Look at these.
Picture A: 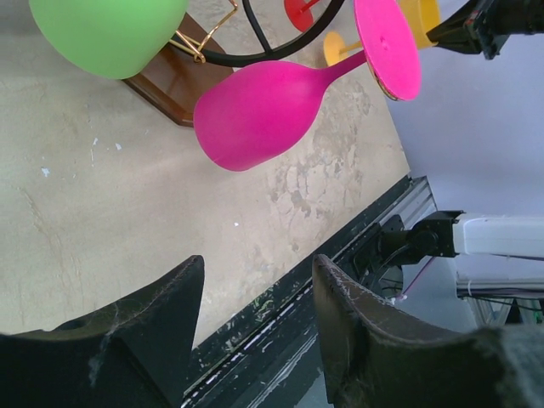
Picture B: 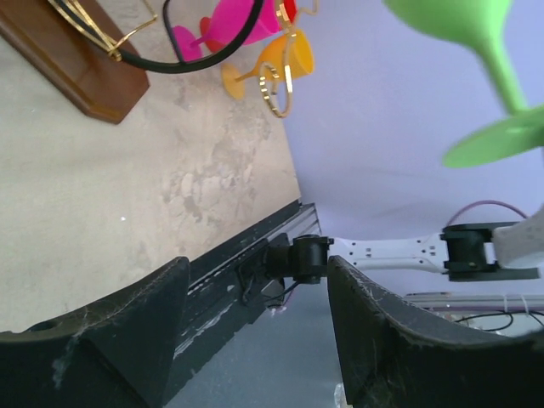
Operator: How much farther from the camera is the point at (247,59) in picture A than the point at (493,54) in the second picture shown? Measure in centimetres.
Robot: 19.9 cm.
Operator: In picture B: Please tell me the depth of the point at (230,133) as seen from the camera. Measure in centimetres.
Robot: 65.3 cm.
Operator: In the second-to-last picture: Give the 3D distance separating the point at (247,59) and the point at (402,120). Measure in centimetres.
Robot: 55.4 cm.
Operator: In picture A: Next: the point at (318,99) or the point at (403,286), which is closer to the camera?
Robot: The point at (318,99).
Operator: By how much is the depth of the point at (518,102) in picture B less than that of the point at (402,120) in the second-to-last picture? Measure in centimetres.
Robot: 64.2 cm.
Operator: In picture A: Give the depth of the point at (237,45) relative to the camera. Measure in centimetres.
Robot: 48.0 cm.
